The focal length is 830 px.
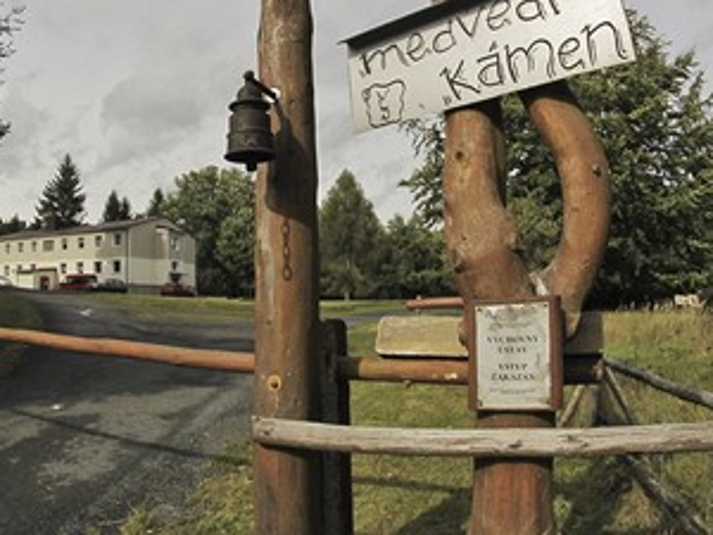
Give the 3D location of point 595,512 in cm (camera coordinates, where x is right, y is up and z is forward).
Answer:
(154, -157, 580)

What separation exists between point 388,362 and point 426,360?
218 mm

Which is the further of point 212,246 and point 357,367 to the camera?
point 212,246

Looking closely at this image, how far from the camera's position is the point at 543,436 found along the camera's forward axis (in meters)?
3.41

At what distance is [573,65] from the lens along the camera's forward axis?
343 centimetres

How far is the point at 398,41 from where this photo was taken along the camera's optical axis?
4.00m

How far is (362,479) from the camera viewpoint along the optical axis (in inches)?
260

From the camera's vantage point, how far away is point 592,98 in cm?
2446

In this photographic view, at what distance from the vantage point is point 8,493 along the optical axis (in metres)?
6.39

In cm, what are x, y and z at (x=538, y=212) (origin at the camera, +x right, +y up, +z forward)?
(474, 150, 2219)

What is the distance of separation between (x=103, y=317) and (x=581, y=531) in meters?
22.2

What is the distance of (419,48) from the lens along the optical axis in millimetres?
3916

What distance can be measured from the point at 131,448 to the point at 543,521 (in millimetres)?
5176

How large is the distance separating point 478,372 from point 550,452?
447 mm

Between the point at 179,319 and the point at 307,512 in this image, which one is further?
the point at 179,319

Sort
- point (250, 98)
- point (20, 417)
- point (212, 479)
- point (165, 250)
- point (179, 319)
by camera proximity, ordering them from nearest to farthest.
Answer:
point (250, 98)
point (212, 479)
point (20, 417)
point (179, 319)
point (165, 250)

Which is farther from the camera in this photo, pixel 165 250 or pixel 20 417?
pixel 165 250

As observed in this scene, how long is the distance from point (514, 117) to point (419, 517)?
21.2 meters

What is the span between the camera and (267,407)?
4.03 metres

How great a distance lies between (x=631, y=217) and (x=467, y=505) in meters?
19.9

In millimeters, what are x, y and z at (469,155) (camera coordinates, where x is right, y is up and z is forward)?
(508, 516, 3785)

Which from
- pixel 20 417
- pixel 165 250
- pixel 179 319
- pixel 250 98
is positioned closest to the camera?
pixel 250 98

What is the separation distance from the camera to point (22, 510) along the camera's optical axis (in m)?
6.02
